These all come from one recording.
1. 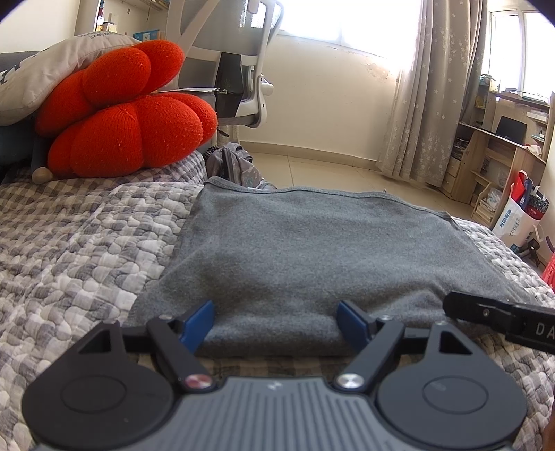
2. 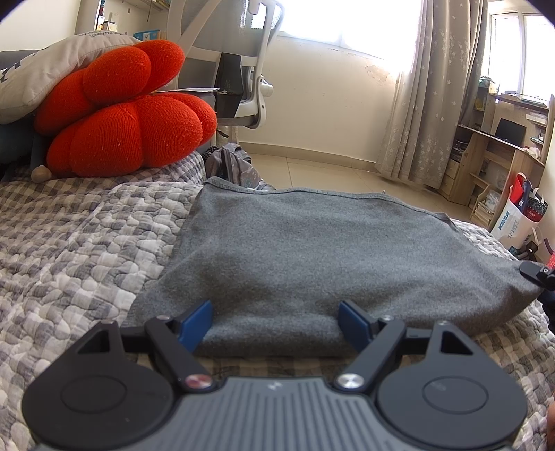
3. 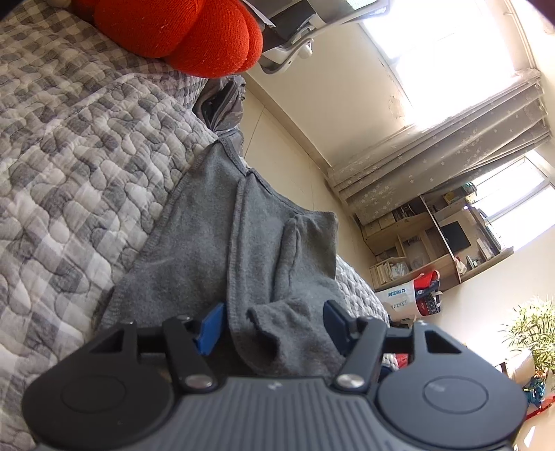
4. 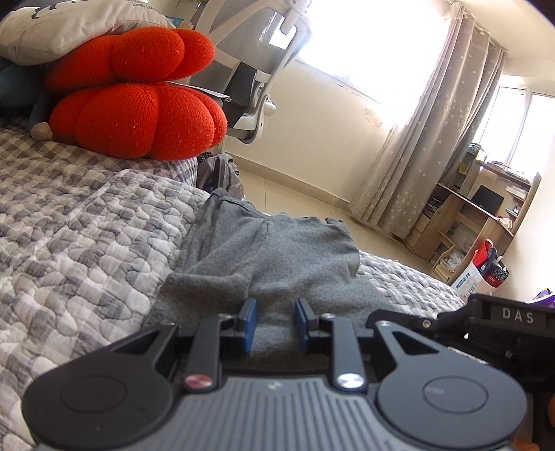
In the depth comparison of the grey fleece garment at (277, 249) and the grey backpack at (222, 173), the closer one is the grey fleece garment.
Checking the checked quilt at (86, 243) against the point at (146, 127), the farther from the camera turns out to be the point at (146, 127).
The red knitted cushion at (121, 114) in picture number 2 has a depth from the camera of 31.2 centimeters.
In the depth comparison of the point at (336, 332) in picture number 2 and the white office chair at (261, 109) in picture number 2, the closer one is the point at (336, 332) in picture number 2.
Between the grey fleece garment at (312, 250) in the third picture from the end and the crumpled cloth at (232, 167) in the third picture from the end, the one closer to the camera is the grey fleece garment.
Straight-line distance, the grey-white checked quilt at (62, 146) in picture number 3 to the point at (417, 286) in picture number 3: 199.5 centimeters.
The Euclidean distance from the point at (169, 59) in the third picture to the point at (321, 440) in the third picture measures 38.7 centimeters.
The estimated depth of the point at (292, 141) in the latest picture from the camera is 206.5 centimeters.
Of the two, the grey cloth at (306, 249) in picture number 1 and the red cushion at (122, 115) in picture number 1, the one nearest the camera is the grey cloth.
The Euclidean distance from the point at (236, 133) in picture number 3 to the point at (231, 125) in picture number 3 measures 6.4 centimeters.
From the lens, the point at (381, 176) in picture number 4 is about 197.8 centimeters away.
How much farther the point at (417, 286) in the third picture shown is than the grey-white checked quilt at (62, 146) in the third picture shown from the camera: 155.7 centimeters.
